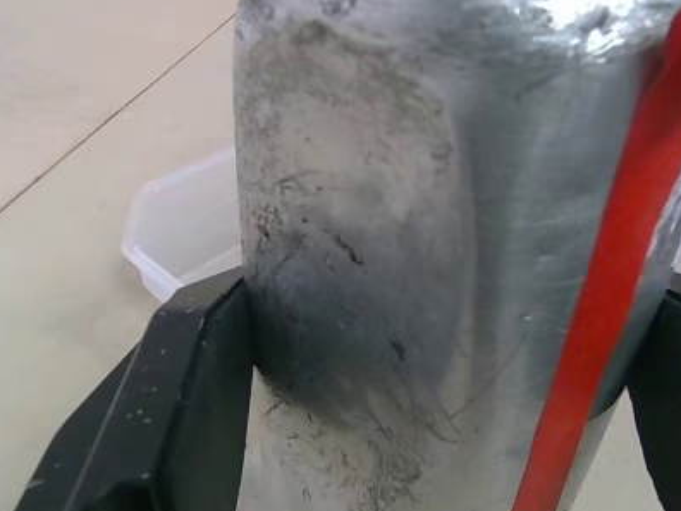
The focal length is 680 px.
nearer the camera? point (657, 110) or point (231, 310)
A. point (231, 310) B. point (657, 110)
B

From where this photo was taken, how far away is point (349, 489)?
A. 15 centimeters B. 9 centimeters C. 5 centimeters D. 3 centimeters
B

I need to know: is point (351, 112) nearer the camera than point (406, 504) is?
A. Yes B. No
A

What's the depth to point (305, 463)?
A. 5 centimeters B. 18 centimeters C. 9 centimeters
C

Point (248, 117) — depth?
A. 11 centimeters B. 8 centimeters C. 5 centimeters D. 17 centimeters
B

